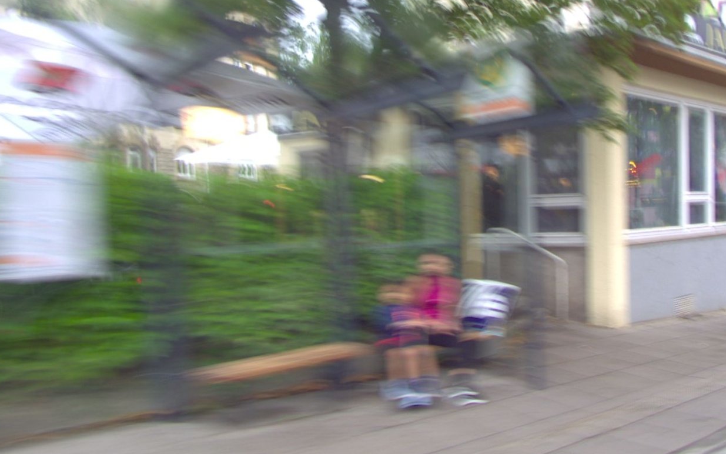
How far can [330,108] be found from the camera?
5034mm

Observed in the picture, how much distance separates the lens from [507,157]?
31.8ft

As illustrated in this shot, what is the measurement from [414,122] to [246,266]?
20.1ft

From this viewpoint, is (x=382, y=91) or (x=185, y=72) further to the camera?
(x=382, y=91)

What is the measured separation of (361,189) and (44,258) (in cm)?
284

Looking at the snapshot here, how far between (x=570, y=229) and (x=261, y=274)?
19.9 ft

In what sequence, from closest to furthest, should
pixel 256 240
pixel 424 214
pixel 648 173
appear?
pixel 256 240, pixel 424 214, pixel 648 173

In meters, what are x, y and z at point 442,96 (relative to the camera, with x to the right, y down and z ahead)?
(0.55, -0.86, 3.95)

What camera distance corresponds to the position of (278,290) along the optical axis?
190 inches

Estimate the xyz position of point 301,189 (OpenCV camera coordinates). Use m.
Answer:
(-0.58, -0.35, 5.66)

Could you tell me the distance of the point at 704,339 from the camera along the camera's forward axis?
25.5ft

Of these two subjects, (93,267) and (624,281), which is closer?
(93,267)

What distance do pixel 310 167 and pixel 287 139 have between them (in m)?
6.49

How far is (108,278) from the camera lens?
14.2ft

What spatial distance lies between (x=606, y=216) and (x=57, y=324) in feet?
23.6

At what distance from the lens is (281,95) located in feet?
23.5

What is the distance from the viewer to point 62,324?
13.2ft

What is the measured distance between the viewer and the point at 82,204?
4.18 metres

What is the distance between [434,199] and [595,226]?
3.73 meters

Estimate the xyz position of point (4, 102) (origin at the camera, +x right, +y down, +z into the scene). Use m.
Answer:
(-4.47, -1.50, 7.56)

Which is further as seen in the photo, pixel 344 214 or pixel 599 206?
pixel 599 206

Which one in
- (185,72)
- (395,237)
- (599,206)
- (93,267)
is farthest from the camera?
(599,206)

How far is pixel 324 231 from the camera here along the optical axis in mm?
5331
